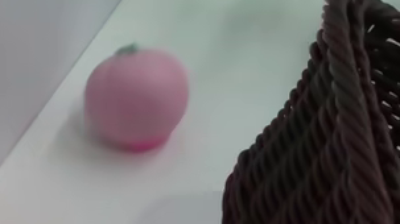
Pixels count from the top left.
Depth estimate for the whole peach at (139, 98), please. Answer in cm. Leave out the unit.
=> 47.3
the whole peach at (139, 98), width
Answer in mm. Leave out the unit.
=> 62
